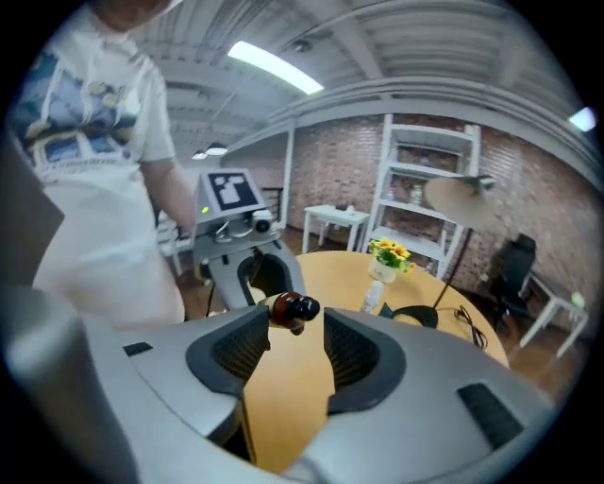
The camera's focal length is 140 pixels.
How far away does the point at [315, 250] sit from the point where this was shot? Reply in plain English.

The range from the camera to the point at [315, 250] is 251.2 cm.

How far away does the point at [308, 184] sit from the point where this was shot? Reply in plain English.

The range from the camera to the point at [308, 184] is 298.4 cm.

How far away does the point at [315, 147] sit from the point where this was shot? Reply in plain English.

The range from the camera to the point at [315, 147] is 264.8 cm.

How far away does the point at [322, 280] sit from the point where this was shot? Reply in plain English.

The range from the camera to the point at [322, 280] is 56.6 cm.

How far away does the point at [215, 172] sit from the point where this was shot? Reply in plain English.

The range from the camera to the point at [215, 172] is 13.9 cm.

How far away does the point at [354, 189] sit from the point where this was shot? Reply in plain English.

The range from the camera to the point at [354, 189] is 232.3 cm.

